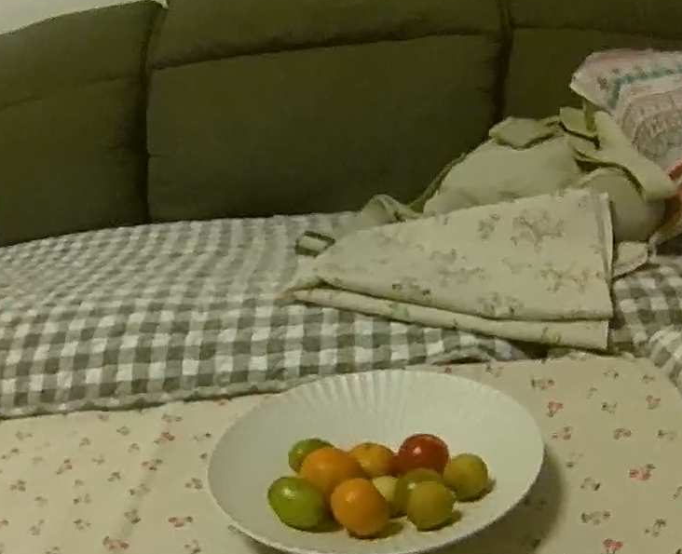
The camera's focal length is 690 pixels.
Question: What is the Euclidean distance between the surface at (x=238, y=164) and the surface at (x=69, y=221)? Use a full sentence.
Answer: The 3D distance between the surface at (x=238, y=164) and the surface at (x=69, y=221) comes to 30.7 centimeters.

Question: What is the Euclidean distance between the surface at (x=235, y=243) and the surface at (x=391, y=153)? Use a full sentence.
Answer: The 3D distance between the surface at (x=235, y=243) and the surface at (x=391, y=153) comes to 28.3 centimeters.

Question: What is the Euclidean distance between the surface at (x=642, y=332) and the surface at (x=375, y=182)? Use a full sentence.
Answer: The 3D distance between the surface at (x=642, y=332) and the surface at (x=375, y=182) comes to 55.3 centimeters.

